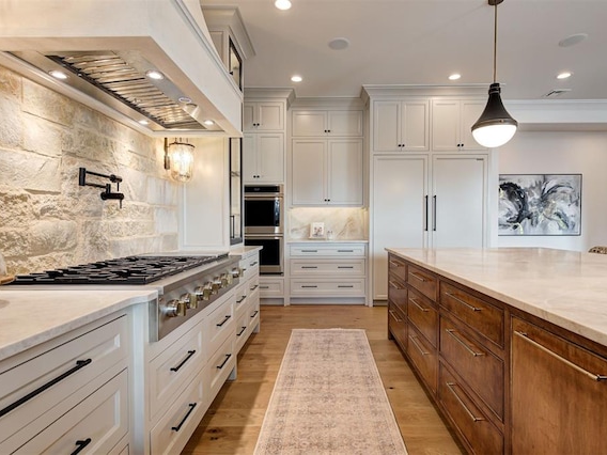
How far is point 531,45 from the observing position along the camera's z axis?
3042 mm

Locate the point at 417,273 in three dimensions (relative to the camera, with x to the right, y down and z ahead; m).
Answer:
(0.80, 0.32, 2.13)

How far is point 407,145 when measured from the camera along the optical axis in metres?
4.13

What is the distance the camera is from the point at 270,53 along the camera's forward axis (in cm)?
332

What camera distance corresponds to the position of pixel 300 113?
4.54 metres

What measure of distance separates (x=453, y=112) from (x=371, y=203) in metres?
1.65

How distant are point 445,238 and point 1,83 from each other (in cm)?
427

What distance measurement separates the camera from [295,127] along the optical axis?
4542 mm

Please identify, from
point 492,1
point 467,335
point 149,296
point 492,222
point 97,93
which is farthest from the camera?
point 492,222

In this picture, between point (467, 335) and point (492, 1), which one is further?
point (492, 1)

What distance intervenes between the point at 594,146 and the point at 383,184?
398cm

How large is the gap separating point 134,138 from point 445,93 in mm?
3766

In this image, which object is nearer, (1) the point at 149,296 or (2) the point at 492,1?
(1) the point at 149,296

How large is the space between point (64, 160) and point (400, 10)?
2.68m

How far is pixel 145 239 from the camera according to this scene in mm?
2342

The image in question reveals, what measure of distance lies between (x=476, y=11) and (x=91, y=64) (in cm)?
286

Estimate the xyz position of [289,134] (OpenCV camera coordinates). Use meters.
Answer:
(-0.20, -1.35, 4.52)

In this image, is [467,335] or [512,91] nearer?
[467,335]

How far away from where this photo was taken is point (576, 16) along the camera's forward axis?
8.48ft

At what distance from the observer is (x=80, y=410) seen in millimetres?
882

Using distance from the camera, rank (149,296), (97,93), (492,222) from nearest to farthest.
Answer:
(149,296)
(97,93)
(492,222)

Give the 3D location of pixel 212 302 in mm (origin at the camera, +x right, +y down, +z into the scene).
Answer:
(-514, 428, 1801)

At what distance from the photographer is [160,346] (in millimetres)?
1247
